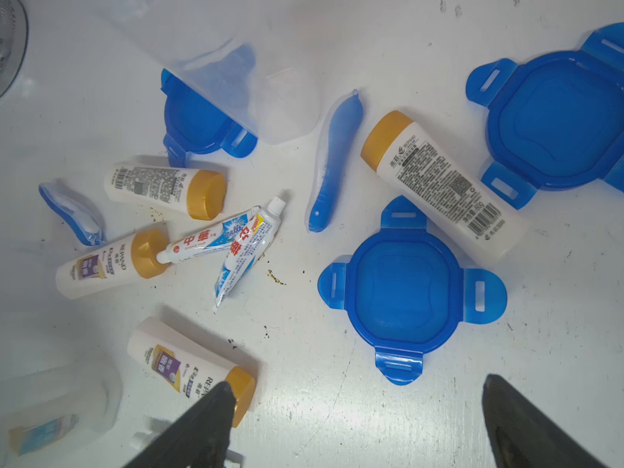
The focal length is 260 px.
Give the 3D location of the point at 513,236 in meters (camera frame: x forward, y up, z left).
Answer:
(0.145, -0.001, -0.122)

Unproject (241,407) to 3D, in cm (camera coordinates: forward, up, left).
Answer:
(21.1, -13.0, 5.5)

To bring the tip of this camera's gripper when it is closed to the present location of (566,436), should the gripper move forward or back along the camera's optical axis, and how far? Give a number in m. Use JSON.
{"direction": "back", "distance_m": 0.043}

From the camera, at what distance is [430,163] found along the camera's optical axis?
0.169 metres

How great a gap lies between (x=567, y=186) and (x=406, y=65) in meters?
0.142

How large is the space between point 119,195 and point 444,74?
1.003 feet

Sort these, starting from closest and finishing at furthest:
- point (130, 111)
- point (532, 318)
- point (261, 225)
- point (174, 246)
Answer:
point (532, 318), point (261, 225), point (174, 246), point (130, 111)

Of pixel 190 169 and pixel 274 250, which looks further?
pixel 190 169

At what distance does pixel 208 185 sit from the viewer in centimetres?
23.9

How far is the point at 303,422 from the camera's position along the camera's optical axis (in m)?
0.203

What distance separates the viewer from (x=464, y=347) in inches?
6.58

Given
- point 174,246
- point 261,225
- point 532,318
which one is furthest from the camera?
point 174,246

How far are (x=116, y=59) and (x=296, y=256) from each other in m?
0.313

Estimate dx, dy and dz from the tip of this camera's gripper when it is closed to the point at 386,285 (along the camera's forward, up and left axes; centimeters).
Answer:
(9.0, 1.9, -4.3)

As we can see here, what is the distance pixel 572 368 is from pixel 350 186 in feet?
0.615

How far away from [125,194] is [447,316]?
0.971 feet

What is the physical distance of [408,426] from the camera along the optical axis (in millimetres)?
174

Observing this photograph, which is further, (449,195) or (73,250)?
(73,250)

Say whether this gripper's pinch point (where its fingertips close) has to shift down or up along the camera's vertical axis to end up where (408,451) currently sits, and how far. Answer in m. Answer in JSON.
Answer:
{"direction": "down", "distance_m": 0.089}

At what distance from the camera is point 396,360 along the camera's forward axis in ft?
0.576

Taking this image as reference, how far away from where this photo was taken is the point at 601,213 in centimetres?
14.7

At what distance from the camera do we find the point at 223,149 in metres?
0.256

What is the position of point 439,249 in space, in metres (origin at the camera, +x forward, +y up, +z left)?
(0.172, -0.010, -0.089)

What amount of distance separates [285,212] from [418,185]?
113 millimetres

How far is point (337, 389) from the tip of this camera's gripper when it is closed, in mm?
119

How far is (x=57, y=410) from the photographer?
0.788 feet

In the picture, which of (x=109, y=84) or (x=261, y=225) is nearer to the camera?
(x=261, y=225)
